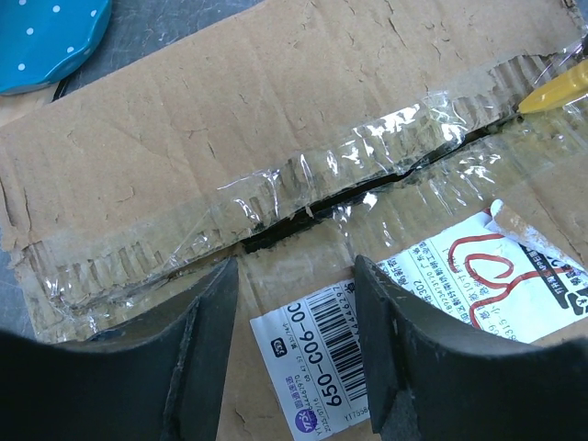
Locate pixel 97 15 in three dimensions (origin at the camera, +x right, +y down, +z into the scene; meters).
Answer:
(-0.193, -0.199, 0.342)

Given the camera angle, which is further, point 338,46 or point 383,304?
point 338,46

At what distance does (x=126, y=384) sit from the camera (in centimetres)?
5.5

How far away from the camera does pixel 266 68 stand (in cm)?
15.0

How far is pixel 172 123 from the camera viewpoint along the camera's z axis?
0.149m

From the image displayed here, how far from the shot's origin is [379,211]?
14.5cm

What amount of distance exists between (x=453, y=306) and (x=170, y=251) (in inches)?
4.38

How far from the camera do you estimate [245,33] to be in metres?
0.154

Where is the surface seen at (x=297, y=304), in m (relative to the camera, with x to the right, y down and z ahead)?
(-0.001, 0.032, 0.141)

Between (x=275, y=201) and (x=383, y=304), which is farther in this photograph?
(x=275, y=201)

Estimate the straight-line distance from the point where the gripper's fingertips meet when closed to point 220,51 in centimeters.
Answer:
9.7

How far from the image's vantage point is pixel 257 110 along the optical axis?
0.147 meters

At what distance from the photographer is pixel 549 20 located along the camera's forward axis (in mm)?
144

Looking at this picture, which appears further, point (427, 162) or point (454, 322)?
point (427, 162)

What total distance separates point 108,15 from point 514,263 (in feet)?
1.342

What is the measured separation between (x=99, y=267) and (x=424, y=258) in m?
0.128

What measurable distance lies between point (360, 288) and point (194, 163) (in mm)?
81

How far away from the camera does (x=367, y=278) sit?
0.120 metres

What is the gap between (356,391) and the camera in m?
0.133

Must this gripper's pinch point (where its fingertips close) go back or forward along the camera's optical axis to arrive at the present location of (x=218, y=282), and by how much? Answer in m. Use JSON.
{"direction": "back", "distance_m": 0.033}

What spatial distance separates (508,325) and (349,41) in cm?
12.8

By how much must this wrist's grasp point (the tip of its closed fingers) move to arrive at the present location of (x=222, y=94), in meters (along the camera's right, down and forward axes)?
(-0.030, -0.072, 0.001)

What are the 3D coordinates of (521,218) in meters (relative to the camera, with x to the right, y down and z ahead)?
(0.085, -0.002, 0.138)

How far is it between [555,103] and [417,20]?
0.208ft

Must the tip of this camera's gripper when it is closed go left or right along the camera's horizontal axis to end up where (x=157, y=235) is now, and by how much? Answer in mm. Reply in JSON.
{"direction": "left", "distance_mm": 54}
